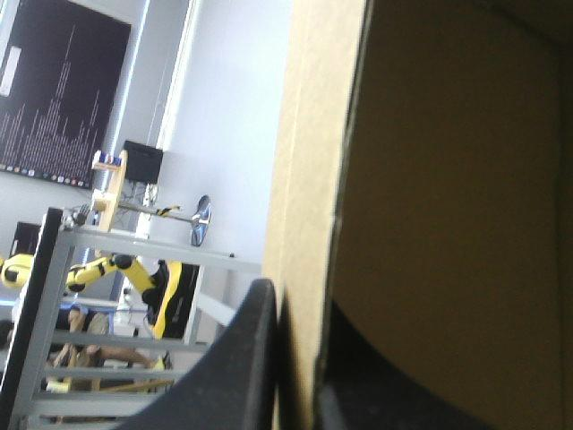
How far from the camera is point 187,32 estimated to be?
17.176ft

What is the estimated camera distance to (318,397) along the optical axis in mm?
67

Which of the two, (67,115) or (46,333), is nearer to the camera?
(46,333)

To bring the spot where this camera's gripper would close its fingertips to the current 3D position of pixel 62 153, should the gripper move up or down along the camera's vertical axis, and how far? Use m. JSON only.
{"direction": "up", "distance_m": 0.452}

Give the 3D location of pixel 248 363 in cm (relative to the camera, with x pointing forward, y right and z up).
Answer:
(7.7, -0.6, -2.9)

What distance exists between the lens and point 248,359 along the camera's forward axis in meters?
0.078

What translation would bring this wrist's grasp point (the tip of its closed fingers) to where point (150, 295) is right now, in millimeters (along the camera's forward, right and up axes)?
(3786, -1162, -868)

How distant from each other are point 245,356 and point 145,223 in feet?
17.189

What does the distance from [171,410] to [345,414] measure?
24 mm

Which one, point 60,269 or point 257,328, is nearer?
point 257,328

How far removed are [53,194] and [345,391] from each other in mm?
5317

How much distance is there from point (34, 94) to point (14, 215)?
4.159ft

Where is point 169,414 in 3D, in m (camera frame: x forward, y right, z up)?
(0.062, -0.016, -0.031)

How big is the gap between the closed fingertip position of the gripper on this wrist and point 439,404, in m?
0.061

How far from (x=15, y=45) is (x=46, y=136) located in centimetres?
94.1

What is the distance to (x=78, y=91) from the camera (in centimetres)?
478.8

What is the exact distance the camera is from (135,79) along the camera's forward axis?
16.484 feet

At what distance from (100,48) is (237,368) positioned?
541.4 cm

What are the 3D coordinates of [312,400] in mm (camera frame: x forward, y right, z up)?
(70, 5, -33)

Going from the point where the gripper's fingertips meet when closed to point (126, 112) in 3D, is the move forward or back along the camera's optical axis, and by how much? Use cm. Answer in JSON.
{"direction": "forward", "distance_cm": 486.6}

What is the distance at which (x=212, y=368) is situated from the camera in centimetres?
7.5

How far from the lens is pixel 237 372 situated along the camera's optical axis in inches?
2.90

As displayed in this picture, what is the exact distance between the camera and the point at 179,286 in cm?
366.4

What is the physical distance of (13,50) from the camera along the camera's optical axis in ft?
14.790

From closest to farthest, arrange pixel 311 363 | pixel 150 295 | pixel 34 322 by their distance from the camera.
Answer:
1. pixel 311 363
2. pixel 34 322
3. pixel 150 295

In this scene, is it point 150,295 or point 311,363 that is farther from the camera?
point 150,295

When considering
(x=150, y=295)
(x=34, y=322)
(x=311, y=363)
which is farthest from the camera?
(x=150, y=295)
